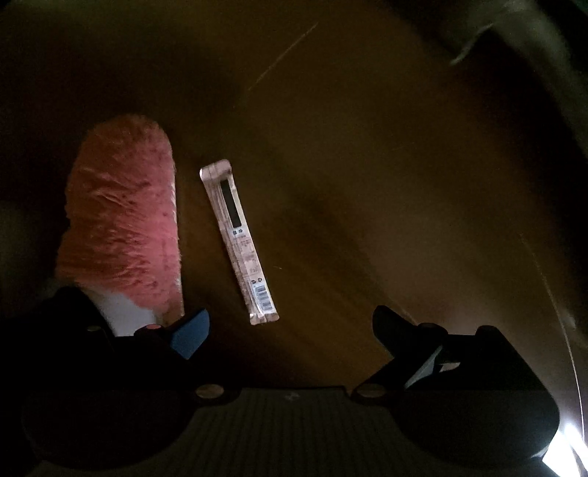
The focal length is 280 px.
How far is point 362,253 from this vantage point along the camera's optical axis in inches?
8.75

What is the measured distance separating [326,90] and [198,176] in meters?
0.127

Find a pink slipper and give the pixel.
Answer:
(121,217)

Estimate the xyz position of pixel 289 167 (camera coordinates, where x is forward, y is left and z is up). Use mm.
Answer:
(212, 5, 59)

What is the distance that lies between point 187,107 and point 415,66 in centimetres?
19.1

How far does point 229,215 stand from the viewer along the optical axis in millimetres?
227

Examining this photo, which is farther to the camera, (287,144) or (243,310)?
(243,310)

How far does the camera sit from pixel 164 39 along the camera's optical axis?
0.191 meters

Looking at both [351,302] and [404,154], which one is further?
[351,302]

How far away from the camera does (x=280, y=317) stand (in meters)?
0.253

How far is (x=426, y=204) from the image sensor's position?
0.200 m

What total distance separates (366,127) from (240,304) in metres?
0.191

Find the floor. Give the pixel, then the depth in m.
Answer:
(368, 165), 0.201 m

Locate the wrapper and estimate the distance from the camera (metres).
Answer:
(239, 242), 0.231 metres

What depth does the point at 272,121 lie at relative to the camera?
0.204 metres

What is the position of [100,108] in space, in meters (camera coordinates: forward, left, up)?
(0.222, 0.212, 0.148)

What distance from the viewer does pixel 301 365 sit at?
269mm

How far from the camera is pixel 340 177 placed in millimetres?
207

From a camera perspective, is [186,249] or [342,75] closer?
[342,75]

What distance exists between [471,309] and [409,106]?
0.187 m
